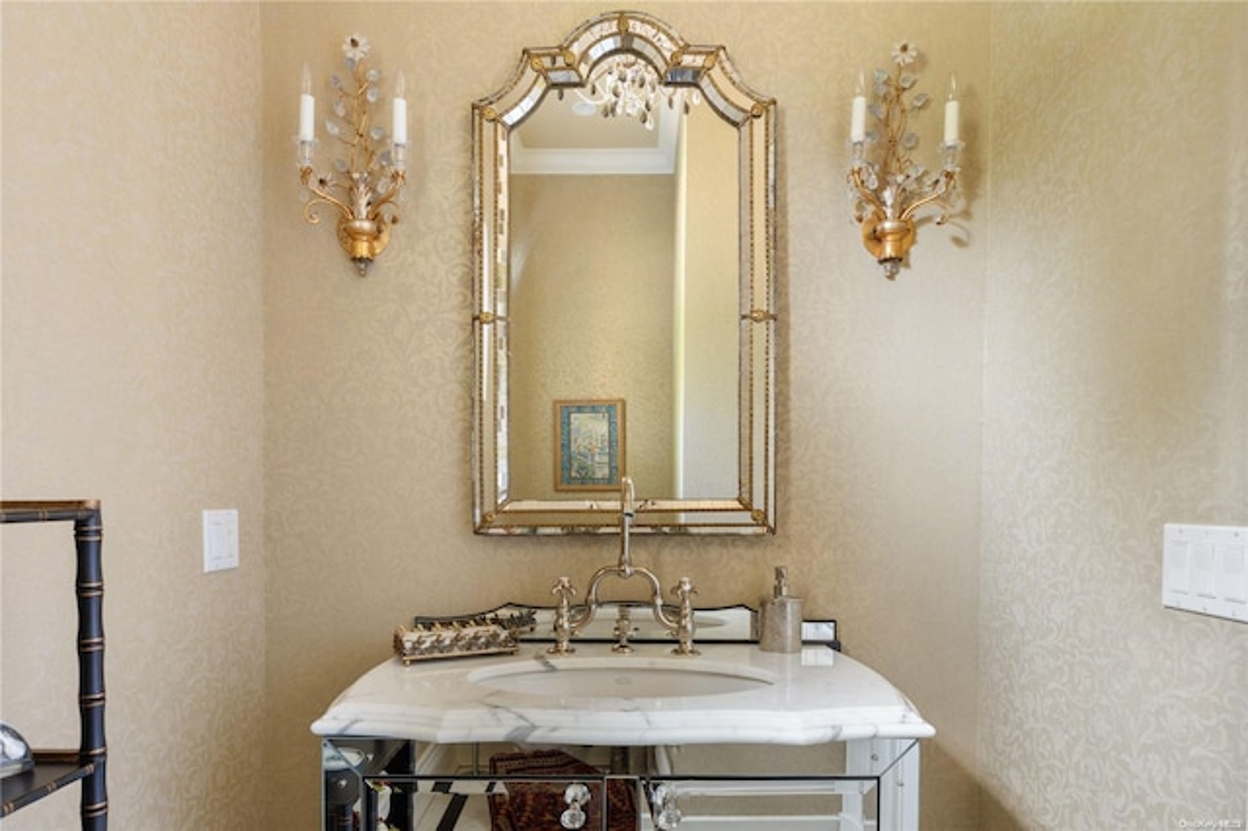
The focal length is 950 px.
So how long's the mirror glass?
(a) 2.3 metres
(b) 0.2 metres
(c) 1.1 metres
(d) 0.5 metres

(c) 1.1 metres

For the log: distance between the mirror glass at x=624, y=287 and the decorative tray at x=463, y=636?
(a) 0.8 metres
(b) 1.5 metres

(a) 0.8 metres

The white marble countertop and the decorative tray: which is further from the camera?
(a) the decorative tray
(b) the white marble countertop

(a) the decorative tray

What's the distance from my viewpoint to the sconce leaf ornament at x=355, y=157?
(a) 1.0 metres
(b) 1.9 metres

(b) 1.9 metres

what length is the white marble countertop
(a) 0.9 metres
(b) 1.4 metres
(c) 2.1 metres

(a) 0.9 metres

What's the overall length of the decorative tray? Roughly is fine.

0.3 metres

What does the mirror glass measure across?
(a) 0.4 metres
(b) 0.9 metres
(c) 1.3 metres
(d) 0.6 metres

(d) 0.6 metres

